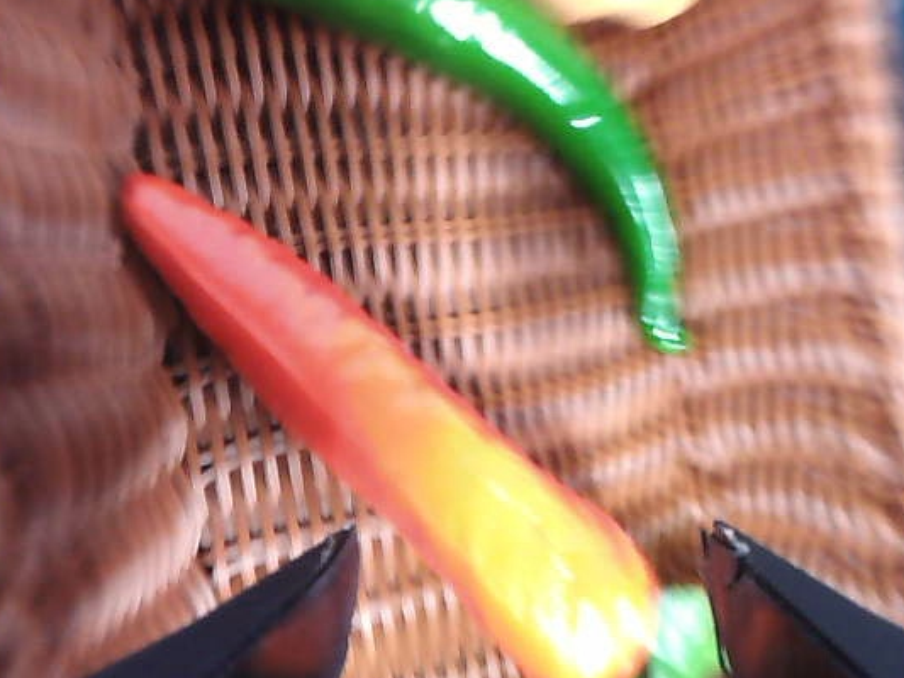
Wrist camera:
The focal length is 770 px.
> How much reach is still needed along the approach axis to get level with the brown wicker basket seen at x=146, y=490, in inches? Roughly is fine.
Still 1in.
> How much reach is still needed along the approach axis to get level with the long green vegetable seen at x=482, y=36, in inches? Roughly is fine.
Still 3in.
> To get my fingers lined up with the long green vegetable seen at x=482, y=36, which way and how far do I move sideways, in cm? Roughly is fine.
For the long green vegetable seen at x=482, y=36: 1cm to the left.
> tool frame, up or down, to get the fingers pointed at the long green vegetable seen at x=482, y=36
In the gripper's own frame, the vertical direction toward the long green vegetable seen at x=482, y=36 is up.
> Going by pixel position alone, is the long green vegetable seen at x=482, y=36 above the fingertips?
Yes.
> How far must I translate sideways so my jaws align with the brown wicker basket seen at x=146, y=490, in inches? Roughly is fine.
I'd say 3in to the left.
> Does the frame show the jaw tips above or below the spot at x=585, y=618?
The jaw tips appear above the spot at x=585, y=618 in the frame.
